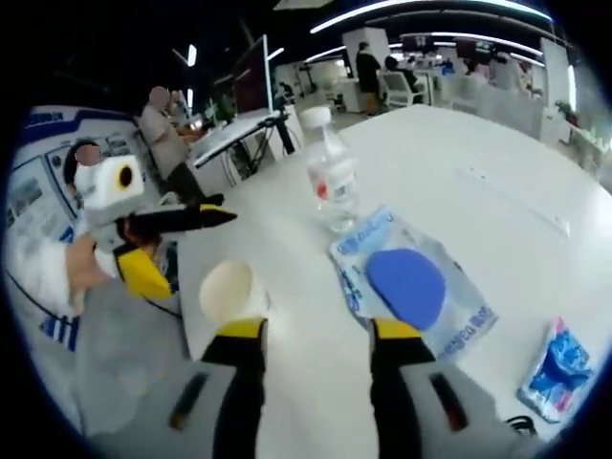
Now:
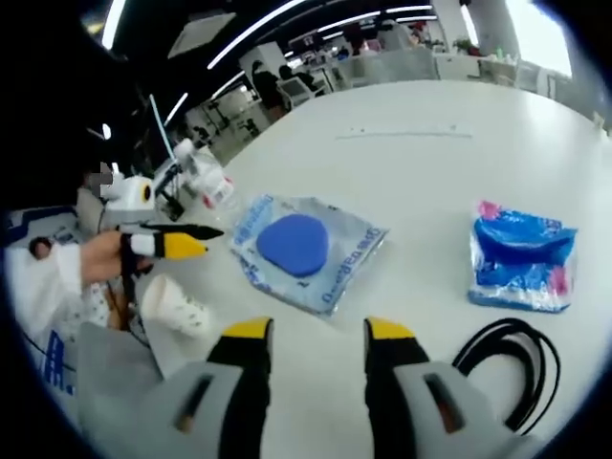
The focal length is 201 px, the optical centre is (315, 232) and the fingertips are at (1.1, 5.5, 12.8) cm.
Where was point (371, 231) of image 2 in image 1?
[485, 310]
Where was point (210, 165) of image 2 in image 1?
[342, 152]
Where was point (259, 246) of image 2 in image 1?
[369, 270]
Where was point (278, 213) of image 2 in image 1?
[396, 240]
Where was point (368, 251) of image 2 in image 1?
[480, 331]
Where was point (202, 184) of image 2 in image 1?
[327, 170]
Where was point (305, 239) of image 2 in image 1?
[423, 287]
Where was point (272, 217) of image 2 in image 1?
[388, 241]
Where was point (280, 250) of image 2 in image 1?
[394, 286]
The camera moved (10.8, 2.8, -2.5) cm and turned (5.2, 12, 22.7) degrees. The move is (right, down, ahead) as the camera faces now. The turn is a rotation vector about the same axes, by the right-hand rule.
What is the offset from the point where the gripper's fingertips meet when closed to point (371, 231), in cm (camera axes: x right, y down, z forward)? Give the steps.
Same point in image 1: (485, 310)
Lens distortion: too large to triangulate
Depth by eye ≈ 19.8 cm
Right of the camera ≈ 5.7 cm
Down from the camera ≈ 0.0 cm
From the fingertips = (right, down, depth) - fingertips = (5.7, 0.0, 19.8) - (1.1, 5.5, 12.8) = (4.6, -5.5, 7.0) cm
Between the fingers? no
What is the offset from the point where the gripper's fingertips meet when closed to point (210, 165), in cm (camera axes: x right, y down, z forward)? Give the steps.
Same point in image 1: (342, 152)
Lens distortion: too large to triangulate
Depth by eye ≈ 25.9 cm
Right of the camera ≈ -15.6 cm
Down from the camera ≈ -9.9 cm
From the fingertips = (right, down, depth) - fingertips = (-15.6, -9.9, 25.9) - (1.1, 5.5, 12.8) = (-16.7, -15.4, 13.1) cm
Between the fingers? no
